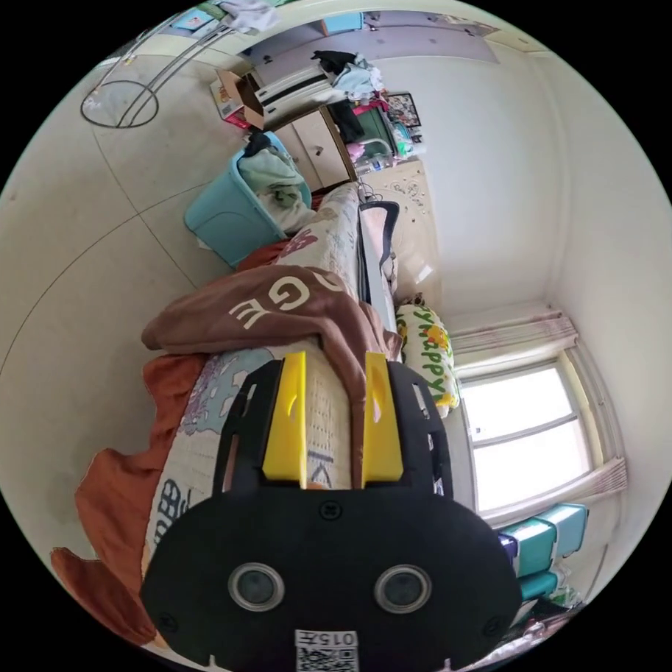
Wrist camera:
> Is the spot at pixel (492, 444) set back farther from the camera than the spot at pixel (341, 165)? Yes or no?
yes
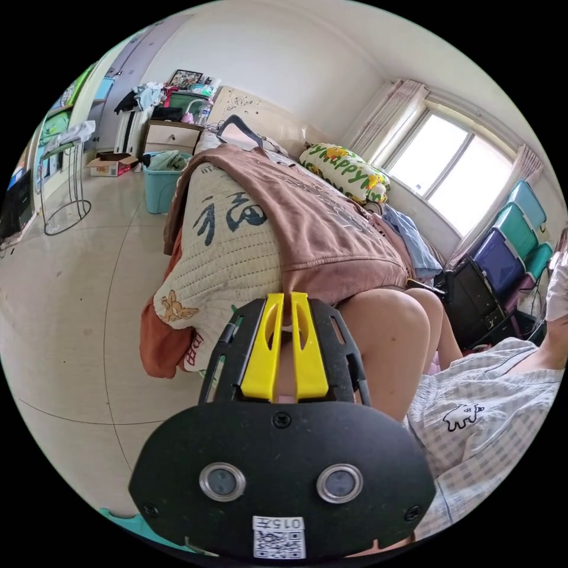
> Is the spot at pixel (204, 173) set back farther from the camera than the spot at pixel (284, 264)? Yes or no?
yes
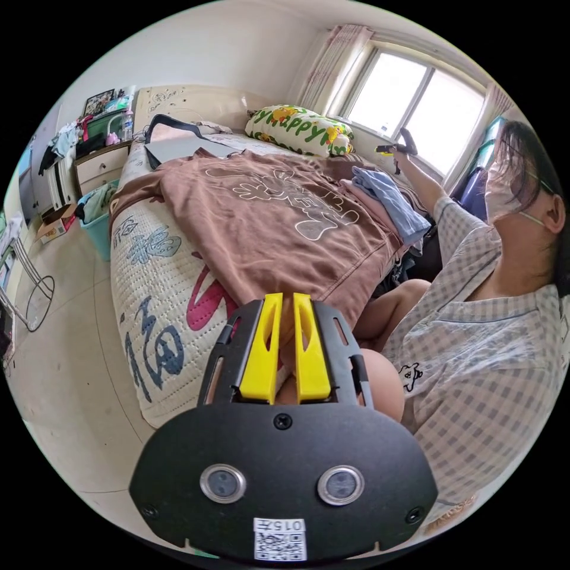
> Is the spot at pixel (362, 148) set back farther from the camera than the spot at pixel (383, 253)? Yes or no?
yes
